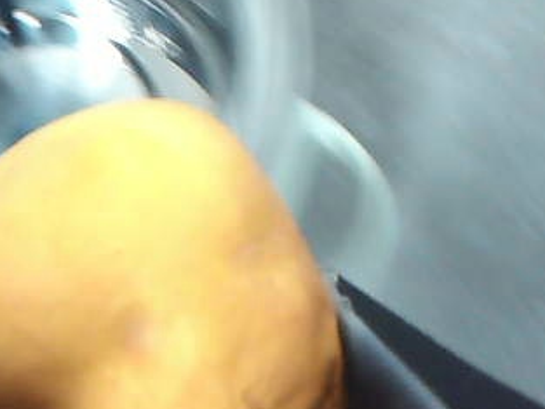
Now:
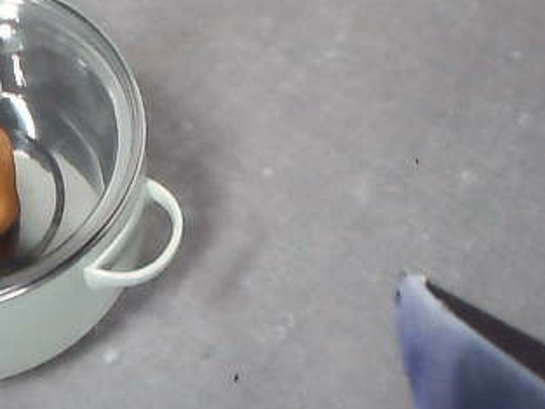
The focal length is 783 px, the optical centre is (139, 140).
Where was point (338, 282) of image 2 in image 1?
out of view
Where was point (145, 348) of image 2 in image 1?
hidden
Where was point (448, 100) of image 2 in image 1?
out of view
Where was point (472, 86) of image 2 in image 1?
out of view
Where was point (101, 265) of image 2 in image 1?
hidden
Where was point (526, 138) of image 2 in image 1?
out of view
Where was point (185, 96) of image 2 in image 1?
out of view
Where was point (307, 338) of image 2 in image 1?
out of view
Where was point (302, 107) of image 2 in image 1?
out of view
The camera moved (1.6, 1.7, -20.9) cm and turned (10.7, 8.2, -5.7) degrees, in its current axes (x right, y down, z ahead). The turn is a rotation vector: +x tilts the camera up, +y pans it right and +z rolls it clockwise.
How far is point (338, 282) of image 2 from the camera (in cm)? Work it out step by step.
Match in image 1: out of view, so can't triangulate
Depth ≈ 57.5 cm
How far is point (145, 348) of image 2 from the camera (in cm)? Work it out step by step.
Match in image 1: hidden, so can't triangulate
Depth ≈ 54.1 cm
